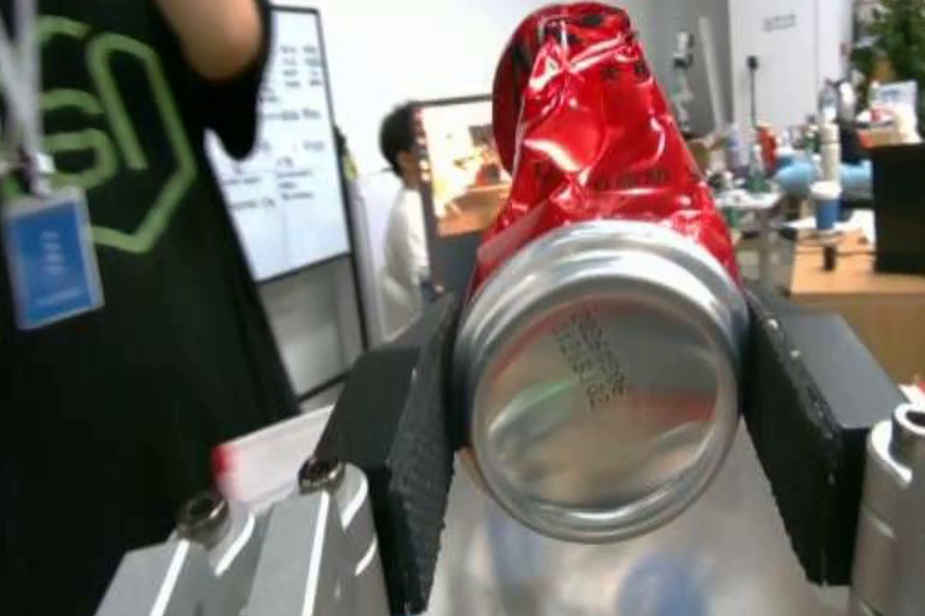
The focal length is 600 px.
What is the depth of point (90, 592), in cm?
63.9
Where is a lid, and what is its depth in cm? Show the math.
Pixel: (599, 346)
Edges: (455, 367), (739, 393)
Apparent size = sqrt((739 - 455)^2 + (393 - 367)^2) = 285 px
Physical size ≈ 4.8 cm
Depth = focal length * physical size / apparent size = 600 * 4.8 / 285 = 10.1 cm
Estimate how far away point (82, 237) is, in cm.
61.8
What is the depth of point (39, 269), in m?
0.604
